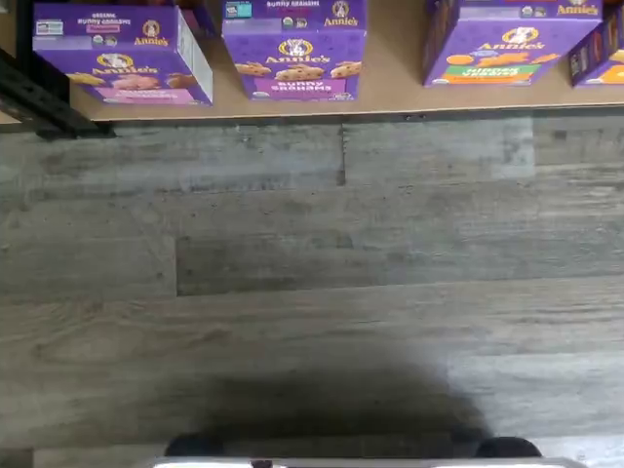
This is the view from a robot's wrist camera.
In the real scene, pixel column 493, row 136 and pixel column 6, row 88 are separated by 61.1 cm, point to point.
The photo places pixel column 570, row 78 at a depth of 75.9 cm.
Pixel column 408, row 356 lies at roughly 79.6 cm from the camera.
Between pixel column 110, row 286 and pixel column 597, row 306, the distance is 66.3 cm.
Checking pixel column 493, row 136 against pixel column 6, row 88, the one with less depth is pixel column 6, row 88.
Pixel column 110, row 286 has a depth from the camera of 81.3 cm.
